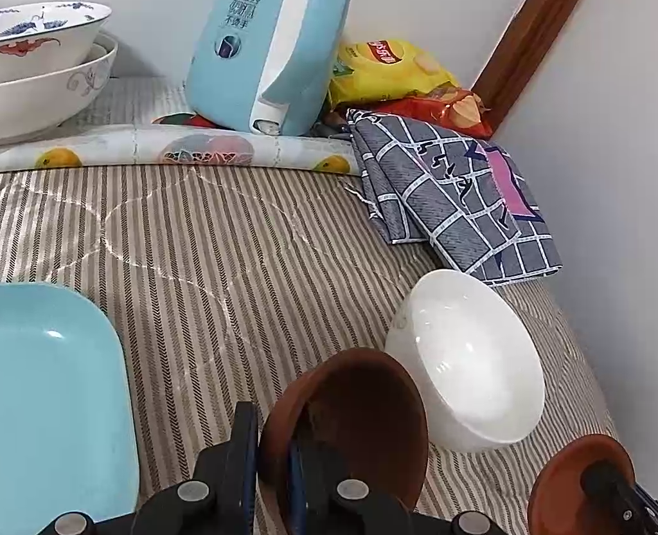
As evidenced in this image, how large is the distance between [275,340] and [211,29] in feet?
0.96

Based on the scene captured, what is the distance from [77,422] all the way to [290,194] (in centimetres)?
25.3

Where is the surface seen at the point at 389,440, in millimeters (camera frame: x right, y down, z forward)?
(24, 63, 136)

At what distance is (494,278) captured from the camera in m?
0.40

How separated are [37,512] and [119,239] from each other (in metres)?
0.18

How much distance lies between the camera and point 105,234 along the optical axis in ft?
0.78

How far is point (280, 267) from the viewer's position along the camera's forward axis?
284mm

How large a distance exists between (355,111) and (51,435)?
363mm

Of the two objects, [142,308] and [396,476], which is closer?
[396,476]

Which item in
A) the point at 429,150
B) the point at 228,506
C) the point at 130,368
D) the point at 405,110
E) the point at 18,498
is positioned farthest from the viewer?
the point at 405,110

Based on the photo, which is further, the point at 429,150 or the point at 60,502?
the point at 429,150

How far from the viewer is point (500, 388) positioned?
25.8 cm

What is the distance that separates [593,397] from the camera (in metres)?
0.37

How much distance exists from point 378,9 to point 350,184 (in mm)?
289

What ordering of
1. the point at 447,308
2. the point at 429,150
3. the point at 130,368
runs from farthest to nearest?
the point at 429,150 > the point at 447,308 > the point at 130,368

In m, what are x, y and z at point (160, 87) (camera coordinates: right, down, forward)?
(-0.182, -0.212, 0.390)

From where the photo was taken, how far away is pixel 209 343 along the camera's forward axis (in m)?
0.22

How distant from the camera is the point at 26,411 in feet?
0.45

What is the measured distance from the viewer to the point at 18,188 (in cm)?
22.7

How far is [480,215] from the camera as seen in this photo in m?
0.41

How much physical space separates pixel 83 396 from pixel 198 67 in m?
0.32

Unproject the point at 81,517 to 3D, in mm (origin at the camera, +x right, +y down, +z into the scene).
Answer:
(-47, 49, 55)

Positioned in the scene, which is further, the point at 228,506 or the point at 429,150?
the point at 429,150
